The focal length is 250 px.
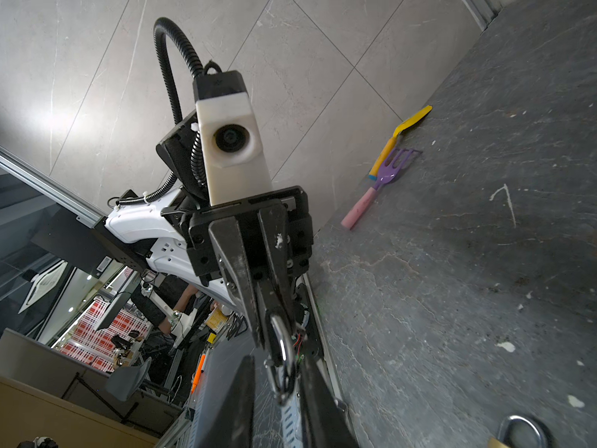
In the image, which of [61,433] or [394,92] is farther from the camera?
[61,433]

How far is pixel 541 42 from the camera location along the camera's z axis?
442mm

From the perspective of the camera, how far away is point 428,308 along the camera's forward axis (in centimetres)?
33.1

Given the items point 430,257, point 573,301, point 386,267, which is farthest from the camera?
point 386,267

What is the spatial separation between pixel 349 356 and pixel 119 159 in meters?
0.728

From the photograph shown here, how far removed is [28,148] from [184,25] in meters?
0.520

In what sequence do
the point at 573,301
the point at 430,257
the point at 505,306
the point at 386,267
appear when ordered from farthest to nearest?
1. the point at 386,267
2. the point at 430,257
3. the point at 505,306
4. the point at 573,301

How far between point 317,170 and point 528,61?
45.3 cm

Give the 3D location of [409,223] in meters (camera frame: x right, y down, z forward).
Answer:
(0.187, -0.002, 0.446)

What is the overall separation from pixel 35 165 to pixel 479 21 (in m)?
1.217

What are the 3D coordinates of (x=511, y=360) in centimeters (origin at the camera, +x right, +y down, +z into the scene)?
(19.0, 11.4, 24.3)

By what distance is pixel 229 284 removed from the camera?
0.567 feet

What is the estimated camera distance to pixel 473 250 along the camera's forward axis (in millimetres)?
330

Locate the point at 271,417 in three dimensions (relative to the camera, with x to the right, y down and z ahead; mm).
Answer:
(-48, 315, 435)

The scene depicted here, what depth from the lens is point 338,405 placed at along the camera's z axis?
0.219 ft

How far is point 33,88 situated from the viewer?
573 millimetres

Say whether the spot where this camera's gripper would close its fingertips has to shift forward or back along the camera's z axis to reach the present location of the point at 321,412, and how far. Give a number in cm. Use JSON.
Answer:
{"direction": "back", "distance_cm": 2.6}

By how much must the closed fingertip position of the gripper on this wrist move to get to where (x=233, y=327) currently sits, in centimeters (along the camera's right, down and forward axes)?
(-20.1, 26.0, 69.4)

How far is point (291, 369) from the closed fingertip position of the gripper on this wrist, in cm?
0.7

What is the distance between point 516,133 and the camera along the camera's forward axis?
379 mm

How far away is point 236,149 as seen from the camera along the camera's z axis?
0.484ft

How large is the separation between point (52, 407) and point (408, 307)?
2555 mm

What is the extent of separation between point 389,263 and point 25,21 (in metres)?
0.937

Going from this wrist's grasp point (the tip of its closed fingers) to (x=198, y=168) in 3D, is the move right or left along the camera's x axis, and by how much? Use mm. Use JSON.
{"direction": "left", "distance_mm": 81}

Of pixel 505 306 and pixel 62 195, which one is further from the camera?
pixel 62 195

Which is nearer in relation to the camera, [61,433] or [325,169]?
[325,169]

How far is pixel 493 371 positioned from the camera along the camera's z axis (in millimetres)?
247
